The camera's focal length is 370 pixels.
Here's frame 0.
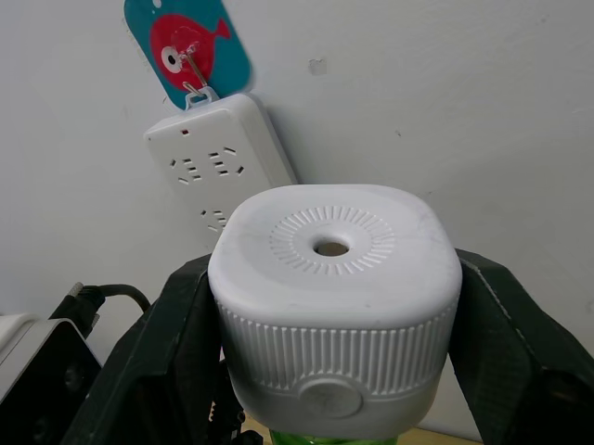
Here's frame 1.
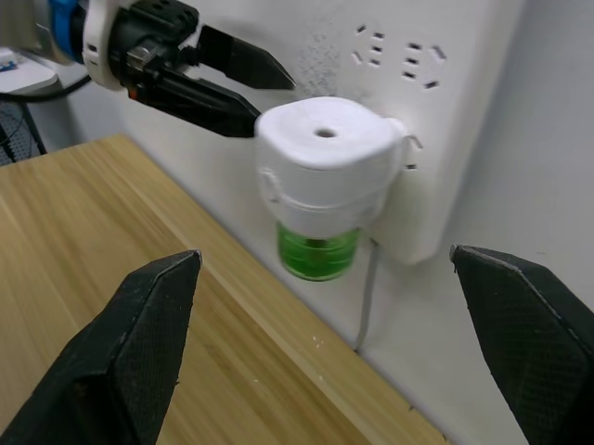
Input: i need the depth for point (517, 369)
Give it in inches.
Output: 2.9 in
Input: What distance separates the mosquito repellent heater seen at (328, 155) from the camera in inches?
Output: 5.8 in
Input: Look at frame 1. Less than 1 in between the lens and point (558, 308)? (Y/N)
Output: N
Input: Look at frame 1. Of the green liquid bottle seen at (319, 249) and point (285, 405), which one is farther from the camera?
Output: Point (285, 405)
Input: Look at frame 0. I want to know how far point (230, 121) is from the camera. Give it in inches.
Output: 7.9 in
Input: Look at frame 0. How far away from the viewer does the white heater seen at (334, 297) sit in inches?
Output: 2.7 in
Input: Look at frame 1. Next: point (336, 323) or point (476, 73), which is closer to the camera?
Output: Point (476, 73)
